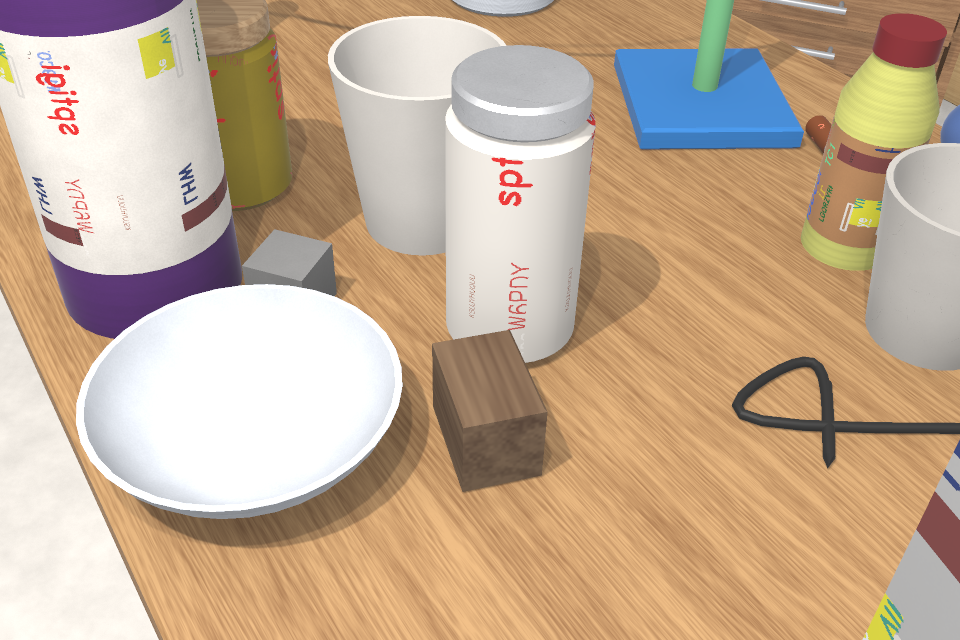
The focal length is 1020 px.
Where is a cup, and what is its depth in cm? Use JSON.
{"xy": [400, 125], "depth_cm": 47.9}
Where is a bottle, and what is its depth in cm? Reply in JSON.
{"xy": [872, 137], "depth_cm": 49.1}
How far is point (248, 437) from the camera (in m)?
0.44
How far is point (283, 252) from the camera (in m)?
0.49
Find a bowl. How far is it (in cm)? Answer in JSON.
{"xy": [239, 400], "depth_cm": 45.4}
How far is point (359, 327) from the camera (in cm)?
45.5
